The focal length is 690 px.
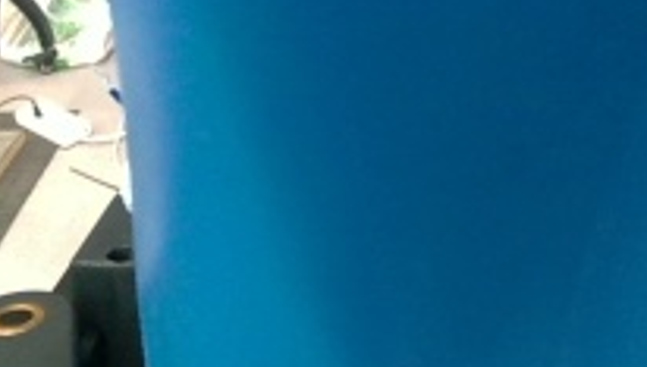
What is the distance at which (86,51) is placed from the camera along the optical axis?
2190 millimetres

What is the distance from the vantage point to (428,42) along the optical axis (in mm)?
40

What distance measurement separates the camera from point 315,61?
0.042 metres

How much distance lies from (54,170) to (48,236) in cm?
26.0

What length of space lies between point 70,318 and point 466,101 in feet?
0.181

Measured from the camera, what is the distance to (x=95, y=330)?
8.1 centimetres

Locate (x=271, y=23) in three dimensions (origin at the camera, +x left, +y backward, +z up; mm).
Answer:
(3, -42, 10)

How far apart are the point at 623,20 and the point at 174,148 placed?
0.031 meters

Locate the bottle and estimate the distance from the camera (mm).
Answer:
(460, 142), 43 mm

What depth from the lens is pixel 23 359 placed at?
7.0 cm

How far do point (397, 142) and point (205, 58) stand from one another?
0.045 ft

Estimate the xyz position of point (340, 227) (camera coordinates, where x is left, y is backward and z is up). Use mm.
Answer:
(-1, -47, -3)

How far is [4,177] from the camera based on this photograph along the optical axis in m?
1.668

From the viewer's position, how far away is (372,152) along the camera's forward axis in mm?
44

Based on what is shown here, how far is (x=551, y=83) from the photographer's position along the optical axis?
0.135 feet
